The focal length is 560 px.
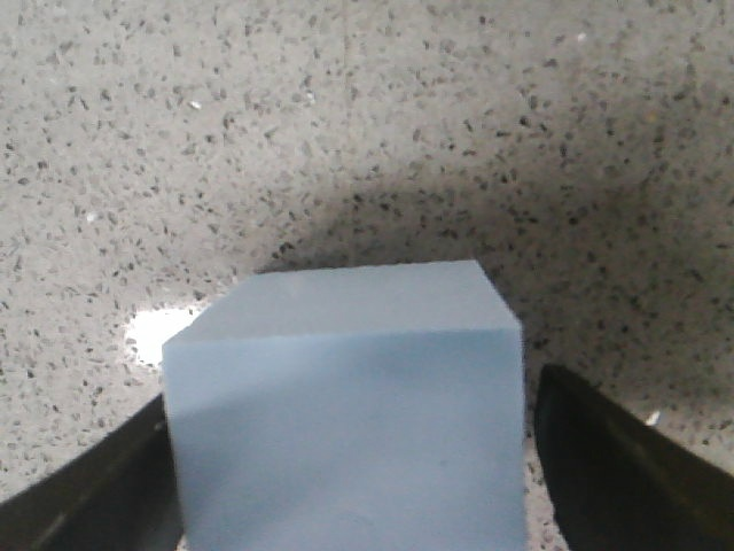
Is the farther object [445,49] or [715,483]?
[445,49]

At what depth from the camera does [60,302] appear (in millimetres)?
159

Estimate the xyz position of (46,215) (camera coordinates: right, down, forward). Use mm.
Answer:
(-86, -13, 155)

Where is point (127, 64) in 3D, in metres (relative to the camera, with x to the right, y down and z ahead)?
(-0.061, -0.051, 0.146)

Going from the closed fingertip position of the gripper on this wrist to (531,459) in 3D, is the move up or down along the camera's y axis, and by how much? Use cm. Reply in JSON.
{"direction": "down", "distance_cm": 2.2}

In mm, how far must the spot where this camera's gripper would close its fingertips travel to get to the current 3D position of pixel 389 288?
27

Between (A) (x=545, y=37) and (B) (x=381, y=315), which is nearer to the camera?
(B) (x=381, y=315)

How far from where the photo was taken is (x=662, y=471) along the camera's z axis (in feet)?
0.248

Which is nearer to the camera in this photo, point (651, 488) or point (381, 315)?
point (651, 488)

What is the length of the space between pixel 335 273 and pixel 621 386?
0.080 meters

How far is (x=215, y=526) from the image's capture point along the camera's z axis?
9.8 cm

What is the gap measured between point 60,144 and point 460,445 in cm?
12.9

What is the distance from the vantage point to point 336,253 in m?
0.150

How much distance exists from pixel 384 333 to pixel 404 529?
3.4 centimetres

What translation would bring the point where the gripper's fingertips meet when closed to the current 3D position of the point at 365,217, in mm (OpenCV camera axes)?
(-3, -44, 31)

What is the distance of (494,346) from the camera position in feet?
0.295

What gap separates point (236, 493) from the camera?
97mm

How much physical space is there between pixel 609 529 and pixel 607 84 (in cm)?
10.0

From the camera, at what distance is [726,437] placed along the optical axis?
0.149 m

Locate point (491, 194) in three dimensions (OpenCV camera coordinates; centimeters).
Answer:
(3.3, -1.7, 14.4)

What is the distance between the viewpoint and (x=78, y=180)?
153mm

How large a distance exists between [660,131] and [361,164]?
0.239ft

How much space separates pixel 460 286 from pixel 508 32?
65 mm

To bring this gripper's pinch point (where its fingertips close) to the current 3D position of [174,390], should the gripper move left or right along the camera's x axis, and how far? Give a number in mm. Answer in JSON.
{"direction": "left", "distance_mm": 34}

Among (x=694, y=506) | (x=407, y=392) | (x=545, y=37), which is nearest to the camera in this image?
(x=694, y=506)

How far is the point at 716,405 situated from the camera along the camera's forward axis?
5.82 inches

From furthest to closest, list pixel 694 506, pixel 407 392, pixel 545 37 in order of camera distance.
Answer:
pixel 545 37
pixel 407 392
pixel 694 506
